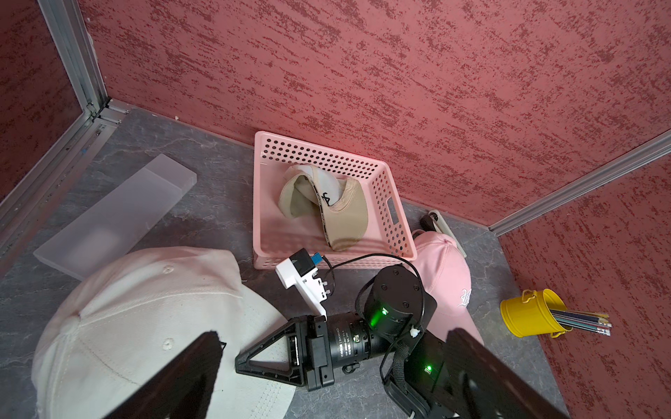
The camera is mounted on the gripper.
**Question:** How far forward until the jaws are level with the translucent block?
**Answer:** ~24.5 cm

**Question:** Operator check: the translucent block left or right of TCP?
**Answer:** left

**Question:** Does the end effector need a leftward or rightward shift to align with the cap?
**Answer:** left

